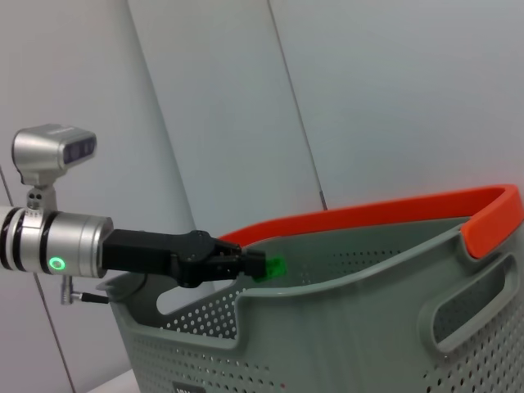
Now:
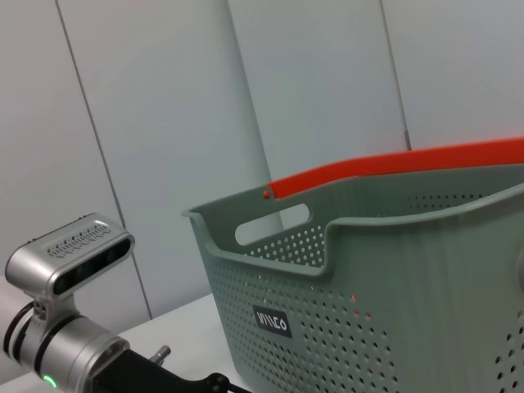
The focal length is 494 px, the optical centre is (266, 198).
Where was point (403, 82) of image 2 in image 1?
[313, 146]
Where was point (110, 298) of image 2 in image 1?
[26, 380]
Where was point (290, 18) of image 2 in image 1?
[206, 86]
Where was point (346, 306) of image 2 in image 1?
[262, 378]
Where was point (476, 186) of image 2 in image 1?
[385, 242]
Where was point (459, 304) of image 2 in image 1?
[365, 369]
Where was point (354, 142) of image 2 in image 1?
[274, 203]
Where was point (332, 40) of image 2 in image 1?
[247, 107]
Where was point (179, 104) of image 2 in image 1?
[99, 170]
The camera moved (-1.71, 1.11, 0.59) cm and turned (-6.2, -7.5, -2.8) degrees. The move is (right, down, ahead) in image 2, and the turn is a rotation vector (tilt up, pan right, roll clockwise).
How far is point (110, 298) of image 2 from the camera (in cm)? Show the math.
Match in image 1: (26, 380)
Lens distortion: small
Without the rotation = (26, 380) rotated by (6.2, 7.5, 2.8) degrees = (101, 304)
Disparity in x = 101 - 110 = -9 px, too small to triangulate
Depth: about 83.6 cm
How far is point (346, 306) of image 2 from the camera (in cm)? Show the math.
Match in image 1: (262, 378)
Lens distortion: small
Without the rotation = (262, 378) rotated by (6.2, 7.5, 2.8) degrees = (319, 322)
Disparity in x = 319 - 346 = -27 px
Pixels from centre = 319 - 266 = 53 px
Depth = (focal length * move right - pixels from centre * move ahead) / disparity = (494 * (-1.71) - 53 * 0.59) / (-27) = (-844.74 - 31.27) / (-27) = -876.01 / (-27) = 32.4 cm
